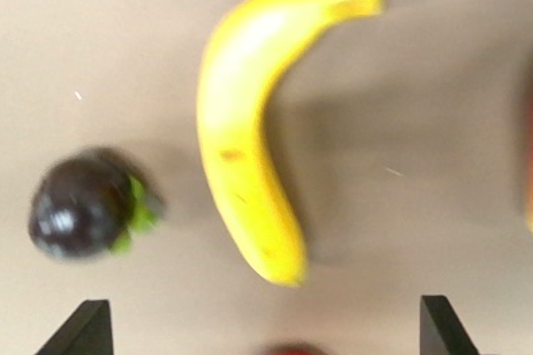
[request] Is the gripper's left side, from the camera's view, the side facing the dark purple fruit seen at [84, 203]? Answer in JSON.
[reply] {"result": "yes"}
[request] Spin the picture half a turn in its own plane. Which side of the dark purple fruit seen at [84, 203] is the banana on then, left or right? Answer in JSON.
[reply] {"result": "left"}
